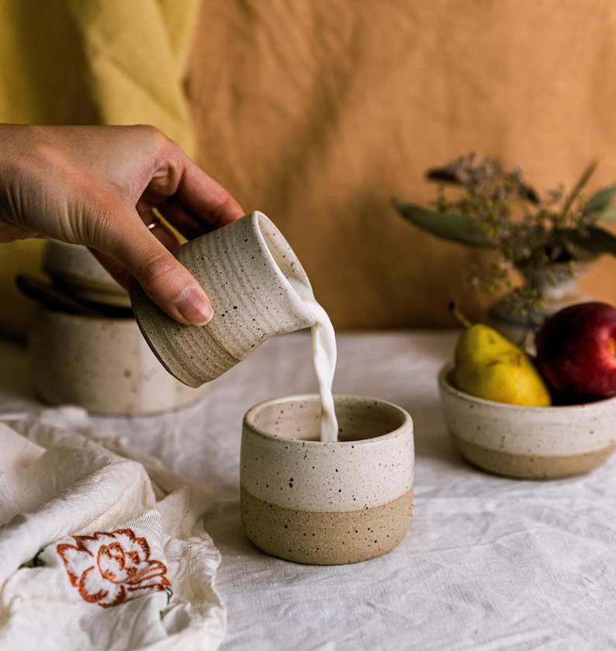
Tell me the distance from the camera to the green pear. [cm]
65.0
